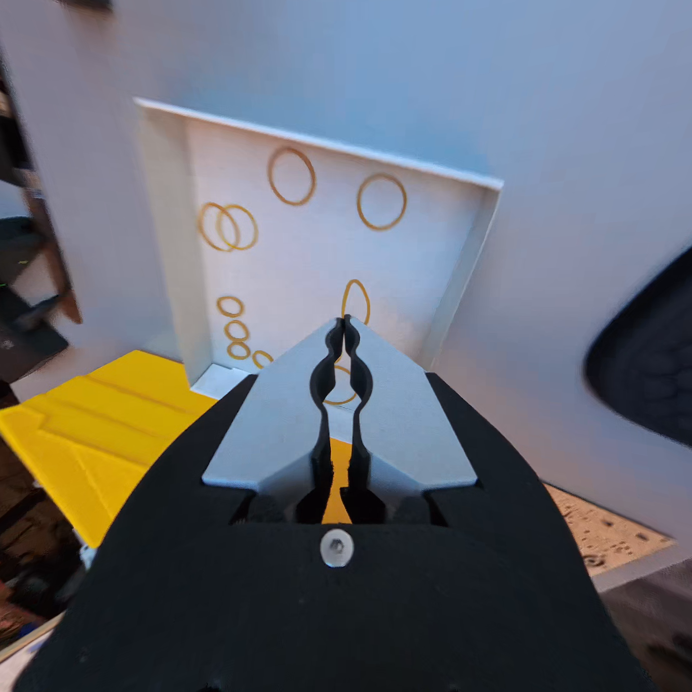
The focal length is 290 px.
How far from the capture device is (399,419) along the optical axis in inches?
3.12

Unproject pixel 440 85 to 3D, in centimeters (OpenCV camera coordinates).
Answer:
(4.3, -11.7, 13.1)

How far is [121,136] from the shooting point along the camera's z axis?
0.18 m

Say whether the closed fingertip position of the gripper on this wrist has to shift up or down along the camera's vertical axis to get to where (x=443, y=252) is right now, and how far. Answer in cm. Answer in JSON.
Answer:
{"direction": "up", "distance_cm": 4.0}

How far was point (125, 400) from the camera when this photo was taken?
0.723 ft

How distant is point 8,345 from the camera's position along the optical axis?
27.9 centimetres

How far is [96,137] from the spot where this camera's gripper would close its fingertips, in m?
0.19

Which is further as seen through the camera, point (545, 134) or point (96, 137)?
point (96, 137)

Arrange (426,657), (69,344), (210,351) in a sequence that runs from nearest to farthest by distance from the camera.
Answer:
(426,657)
(210,351)
(69,344)

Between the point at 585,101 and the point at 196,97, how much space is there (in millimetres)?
187

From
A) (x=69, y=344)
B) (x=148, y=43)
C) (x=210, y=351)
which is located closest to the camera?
(x=148, y=43)

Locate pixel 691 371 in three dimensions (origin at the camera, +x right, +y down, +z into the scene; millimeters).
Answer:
(181, 13, 153)

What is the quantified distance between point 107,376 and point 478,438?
0.924ft

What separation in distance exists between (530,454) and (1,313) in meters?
0.48

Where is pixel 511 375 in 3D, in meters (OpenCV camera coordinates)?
(0.113, 0.020, 0.199)

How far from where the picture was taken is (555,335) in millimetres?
178

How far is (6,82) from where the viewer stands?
0.579 feet

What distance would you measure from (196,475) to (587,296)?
0.664 feet

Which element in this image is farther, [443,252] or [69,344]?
[69,344]

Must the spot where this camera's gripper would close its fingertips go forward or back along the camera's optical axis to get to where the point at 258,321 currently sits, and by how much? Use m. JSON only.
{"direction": "forward", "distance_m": 0.073}

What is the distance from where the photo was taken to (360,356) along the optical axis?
0.341 feet

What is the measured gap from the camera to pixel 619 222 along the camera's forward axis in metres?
0.14

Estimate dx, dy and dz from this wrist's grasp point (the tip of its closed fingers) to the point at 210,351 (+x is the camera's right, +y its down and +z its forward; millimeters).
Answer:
(-117, 19, 100)

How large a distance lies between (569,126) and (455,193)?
0.05m

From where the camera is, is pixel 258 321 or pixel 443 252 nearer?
pixel 443 252

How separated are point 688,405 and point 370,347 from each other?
0.629 feet

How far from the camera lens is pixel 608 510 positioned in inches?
9.41
